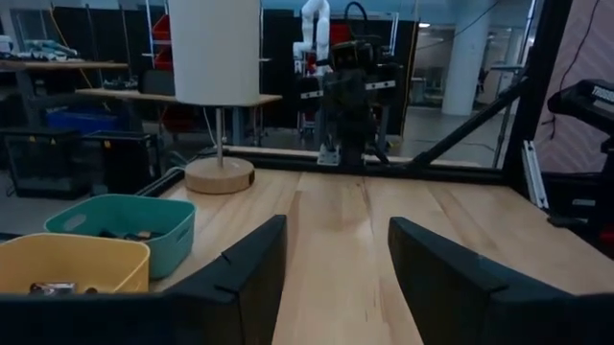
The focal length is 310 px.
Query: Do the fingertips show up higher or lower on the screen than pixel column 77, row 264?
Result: higher
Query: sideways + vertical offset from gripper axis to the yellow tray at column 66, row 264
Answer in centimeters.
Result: 27.6 centimeters to the left, 15.1 centimeters down
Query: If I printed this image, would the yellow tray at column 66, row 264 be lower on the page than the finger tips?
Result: yes
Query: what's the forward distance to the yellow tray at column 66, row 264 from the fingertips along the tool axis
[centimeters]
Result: 18.6 centimeters
